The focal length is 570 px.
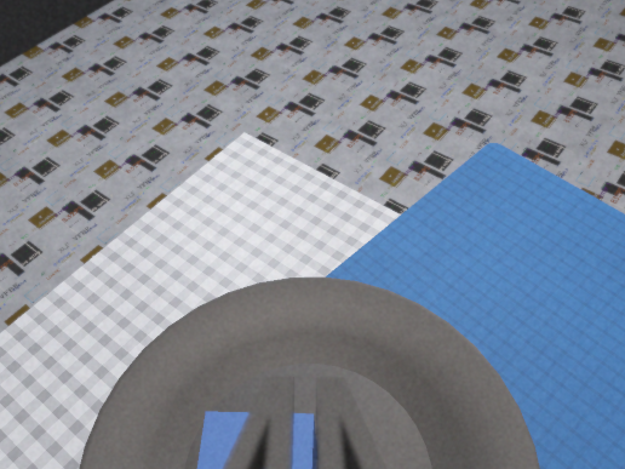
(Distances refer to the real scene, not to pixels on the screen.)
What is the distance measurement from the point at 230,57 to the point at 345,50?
14.56 inches

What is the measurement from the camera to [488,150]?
0.453 m

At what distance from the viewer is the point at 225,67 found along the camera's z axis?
1820 mm

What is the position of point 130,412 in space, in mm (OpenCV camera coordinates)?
(-101, 99, 308)

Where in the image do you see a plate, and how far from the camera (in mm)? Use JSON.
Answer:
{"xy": [400, 393], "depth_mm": 323}

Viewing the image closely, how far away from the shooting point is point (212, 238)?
410 millimetres

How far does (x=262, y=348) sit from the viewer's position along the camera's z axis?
0.341 metres

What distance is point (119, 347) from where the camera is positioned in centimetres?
35.6

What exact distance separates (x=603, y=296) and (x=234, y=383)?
0.241 meters

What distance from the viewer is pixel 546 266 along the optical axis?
38.2 centimetres

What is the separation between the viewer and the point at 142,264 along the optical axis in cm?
39.7

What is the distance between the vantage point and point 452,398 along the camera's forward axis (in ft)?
1.024

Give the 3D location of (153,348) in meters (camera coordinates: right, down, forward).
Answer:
(-0.093, 0.067, 0.327)
